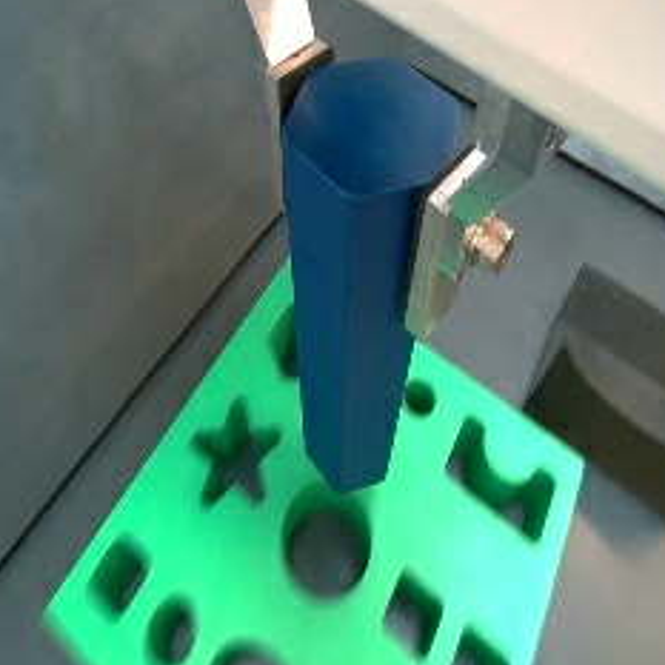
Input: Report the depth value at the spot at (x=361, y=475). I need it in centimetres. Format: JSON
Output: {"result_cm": 22.8}
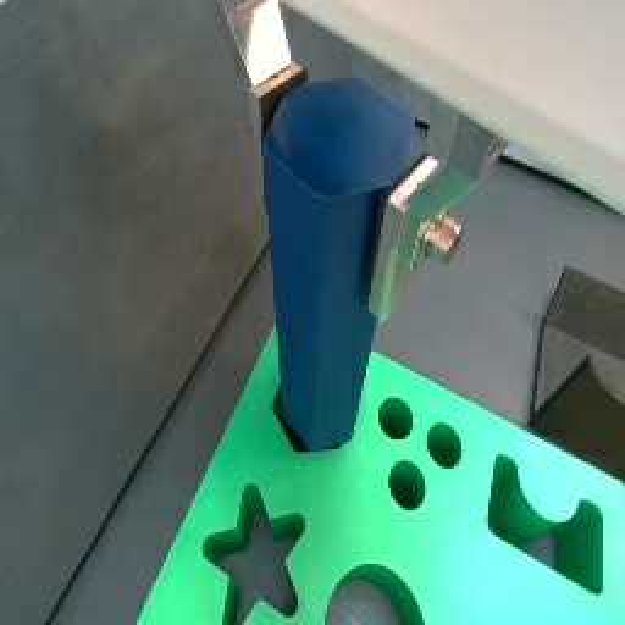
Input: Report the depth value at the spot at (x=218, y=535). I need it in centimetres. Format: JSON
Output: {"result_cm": 21.5}
